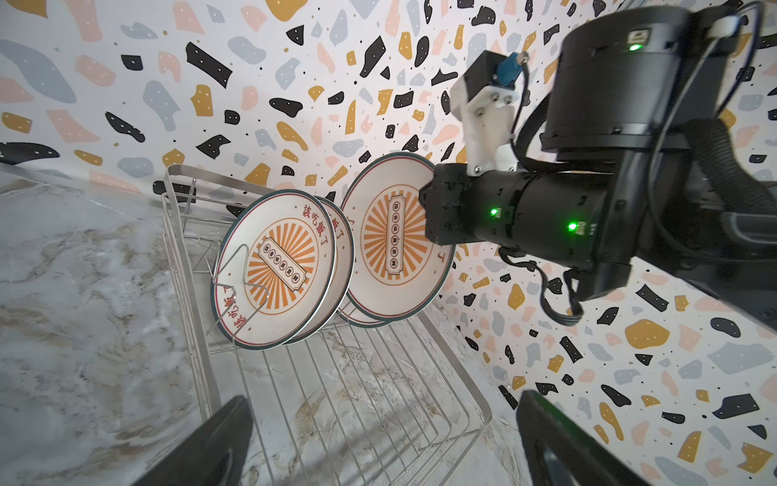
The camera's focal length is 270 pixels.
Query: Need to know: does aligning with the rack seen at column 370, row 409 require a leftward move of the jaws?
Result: Yep
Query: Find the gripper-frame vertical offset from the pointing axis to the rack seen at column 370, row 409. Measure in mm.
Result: down 264
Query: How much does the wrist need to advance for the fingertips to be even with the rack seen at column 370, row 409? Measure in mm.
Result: 183
